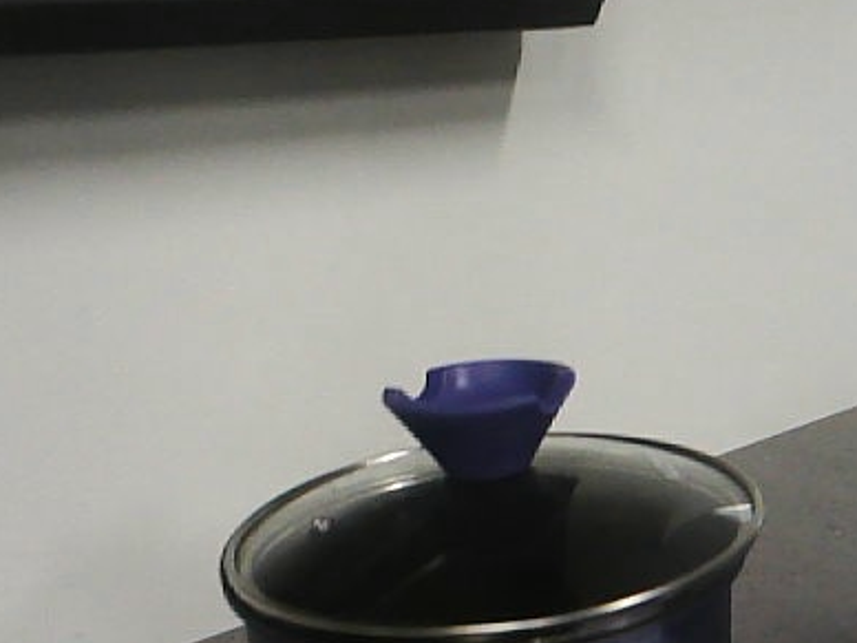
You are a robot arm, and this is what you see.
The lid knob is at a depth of 311 millimetres.
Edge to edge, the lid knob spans 46 millimetres.
